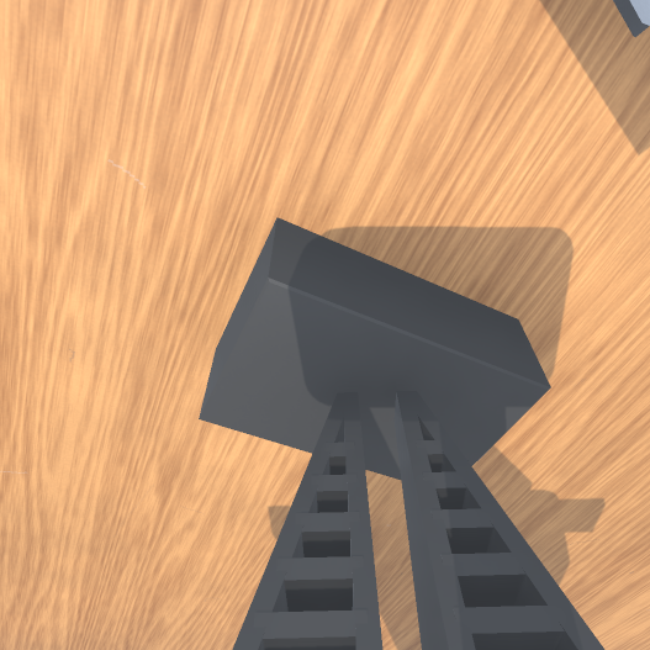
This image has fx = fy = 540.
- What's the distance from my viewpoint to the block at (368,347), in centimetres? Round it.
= 12
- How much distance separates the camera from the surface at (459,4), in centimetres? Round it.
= 10
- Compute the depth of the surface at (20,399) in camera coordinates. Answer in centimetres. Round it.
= 16
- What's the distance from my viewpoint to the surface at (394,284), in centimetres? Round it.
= 13
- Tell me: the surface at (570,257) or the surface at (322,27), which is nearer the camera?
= surface at (322,27)
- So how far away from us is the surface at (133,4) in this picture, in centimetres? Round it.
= 10
